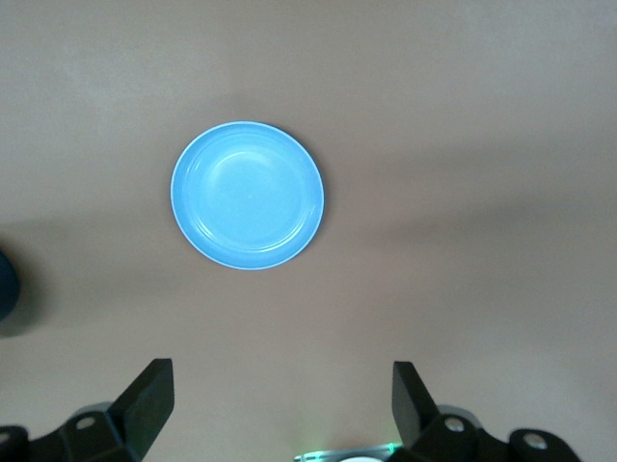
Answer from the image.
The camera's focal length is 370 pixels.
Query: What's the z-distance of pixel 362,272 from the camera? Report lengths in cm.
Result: ~55.5 cm
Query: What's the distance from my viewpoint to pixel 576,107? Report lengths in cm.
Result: ~48.4 cm
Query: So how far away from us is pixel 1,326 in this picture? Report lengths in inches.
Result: ~22.7 in
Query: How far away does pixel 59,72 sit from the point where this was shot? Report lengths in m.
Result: ~0.464 m
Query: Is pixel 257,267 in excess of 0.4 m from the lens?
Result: yep
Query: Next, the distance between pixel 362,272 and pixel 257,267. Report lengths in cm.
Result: ~15.4 cm
